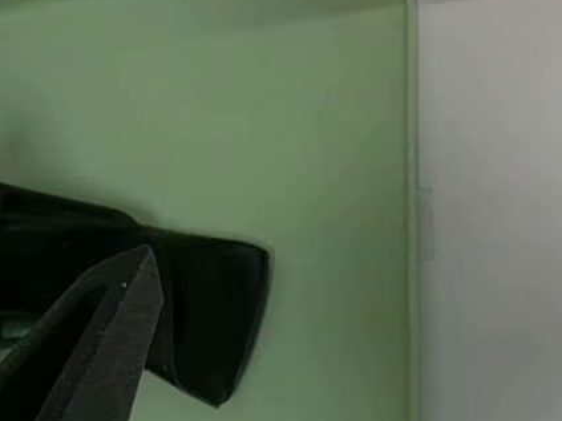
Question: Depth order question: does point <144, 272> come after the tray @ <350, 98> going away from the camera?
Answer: nope

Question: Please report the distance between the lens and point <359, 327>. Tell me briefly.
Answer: Looks like 0.36 m.

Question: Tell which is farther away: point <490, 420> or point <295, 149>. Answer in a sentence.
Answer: Point <295, 149> is deeper.

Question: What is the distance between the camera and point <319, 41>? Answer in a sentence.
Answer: It's 0.40 m away.

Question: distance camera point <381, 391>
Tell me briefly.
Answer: Looks like 0.34 m.

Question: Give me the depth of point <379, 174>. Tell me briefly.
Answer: Estimated at 0.37 m.

